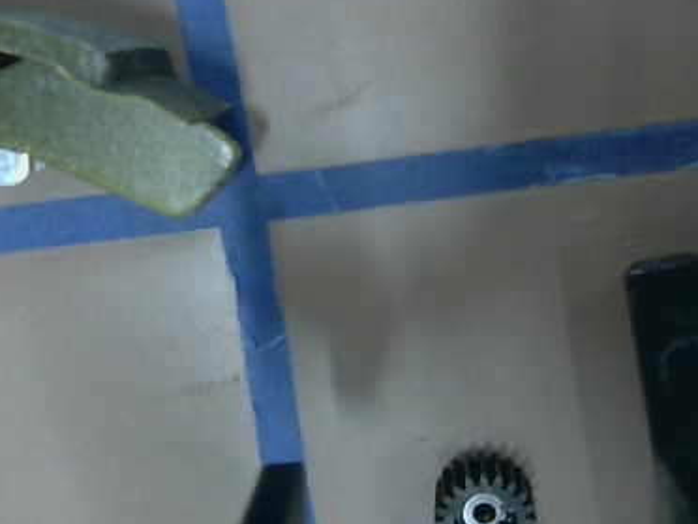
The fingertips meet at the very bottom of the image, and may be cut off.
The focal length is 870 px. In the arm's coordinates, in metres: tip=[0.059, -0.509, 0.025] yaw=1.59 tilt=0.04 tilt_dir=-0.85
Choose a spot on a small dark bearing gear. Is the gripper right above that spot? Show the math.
Small dark bearing gear: at (483, 491)
Spot straight below the gripper: (471, 430)
Error right in the picture ≈ 0.002 m
Error up in the picture ≈ -0.011 m
Picture right, in the arm's axes = (cos(yaw), sin(yaw)) = (cos(1.59), sin(1.59)) = (-0.019, 1.000)
Picture up, in the arm's axes = (-sin(yaw), cos(yaw)) = (-1.000, -0.019)
Move = error right * picture right + error up * picture up = 0.002 * (-0.019, 1.000) + (-0.011) * (-1.000, -0.019) = (0.011, 0.002) m
Target = tip + move = (0.059, -0.509) + (0.011, 0.002) = (0.070, -0.507) m
Length of the move = sqrt(0.011^2 + 0.002^2) = 0.011 m
Lined up (within 0.02 m)? 0.011 < 0.02, so yes
